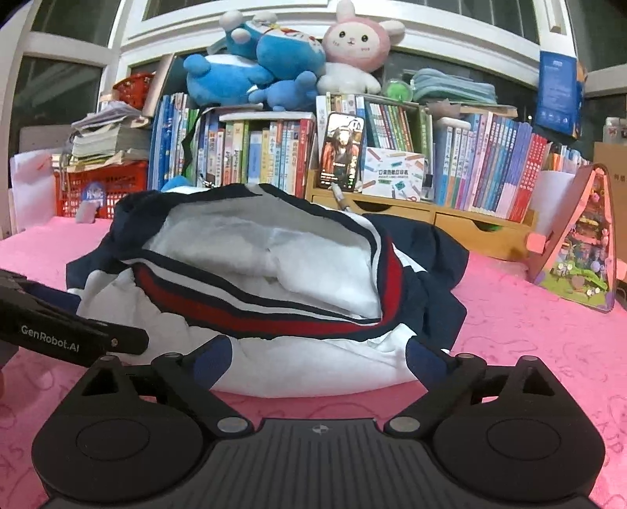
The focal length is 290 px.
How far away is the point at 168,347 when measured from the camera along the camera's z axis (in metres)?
0.18

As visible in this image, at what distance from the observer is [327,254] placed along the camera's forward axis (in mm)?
288

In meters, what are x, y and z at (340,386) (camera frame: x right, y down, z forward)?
(0.012, 0.073, 0.172)

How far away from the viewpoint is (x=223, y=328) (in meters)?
0.21

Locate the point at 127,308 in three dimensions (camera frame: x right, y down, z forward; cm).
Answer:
(-16.3, 3.4, 20.9)

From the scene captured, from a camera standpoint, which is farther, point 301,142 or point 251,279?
point 301,142

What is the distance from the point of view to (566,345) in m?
0.23

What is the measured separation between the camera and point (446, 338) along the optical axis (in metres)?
0.22

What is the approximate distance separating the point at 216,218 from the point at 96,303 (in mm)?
157

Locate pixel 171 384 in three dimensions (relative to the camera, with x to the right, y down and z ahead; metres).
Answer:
(-0.040, 0.031, 0.068)

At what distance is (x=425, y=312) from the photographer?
0.23 m

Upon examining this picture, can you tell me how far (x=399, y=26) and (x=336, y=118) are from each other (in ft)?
1.12

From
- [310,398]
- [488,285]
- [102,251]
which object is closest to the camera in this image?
[310,398]

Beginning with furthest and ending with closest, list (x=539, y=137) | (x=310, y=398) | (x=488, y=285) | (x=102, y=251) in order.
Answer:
1. (x=539, y=137)
2. (x=488, y=285)
3. (x=102, y=251)
4. (x=310, y=398)

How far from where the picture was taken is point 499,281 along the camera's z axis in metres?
0.41

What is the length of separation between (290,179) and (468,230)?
1.196 feet

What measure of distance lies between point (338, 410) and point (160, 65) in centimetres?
70.4

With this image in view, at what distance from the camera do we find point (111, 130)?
1.498 ft

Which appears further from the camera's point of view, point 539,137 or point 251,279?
point 539,137

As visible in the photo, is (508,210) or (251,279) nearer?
(251,279)

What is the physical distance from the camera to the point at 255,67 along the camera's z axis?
0.50 metres

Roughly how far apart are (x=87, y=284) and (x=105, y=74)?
890 mm

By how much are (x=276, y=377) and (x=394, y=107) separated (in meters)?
0.57
